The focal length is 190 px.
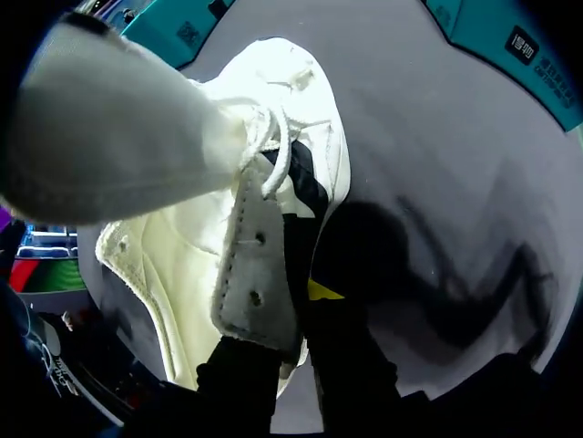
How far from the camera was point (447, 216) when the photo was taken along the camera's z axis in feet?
0.39

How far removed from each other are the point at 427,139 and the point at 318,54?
14.1cm

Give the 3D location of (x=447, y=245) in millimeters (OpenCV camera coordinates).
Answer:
(121, 29, 116)

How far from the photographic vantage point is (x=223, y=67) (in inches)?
7.52

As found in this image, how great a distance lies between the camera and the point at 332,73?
0.496 ft

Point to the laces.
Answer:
[285, 156]

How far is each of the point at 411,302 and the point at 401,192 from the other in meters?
0.09

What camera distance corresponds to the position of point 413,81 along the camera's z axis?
0.425 feet

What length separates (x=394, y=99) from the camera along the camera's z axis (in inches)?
5.29

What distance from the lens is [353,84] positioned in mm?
145

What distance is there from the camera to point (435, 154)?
0.12 meters

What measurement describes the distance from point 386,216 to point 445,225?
0.174 feet

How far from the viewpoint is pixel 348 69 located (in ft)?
0.48

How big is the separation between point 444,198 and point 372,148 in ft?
0.24

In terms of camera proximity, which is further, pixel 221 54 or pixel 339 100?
pixel 221 54

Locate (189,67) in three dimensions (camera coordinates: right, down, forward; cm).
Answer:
(-17.1, -22.9, 21.5)

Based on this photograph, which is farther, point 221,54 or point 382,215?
point 221,54

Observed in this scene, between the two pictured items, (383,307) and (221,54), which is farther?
(221,54)
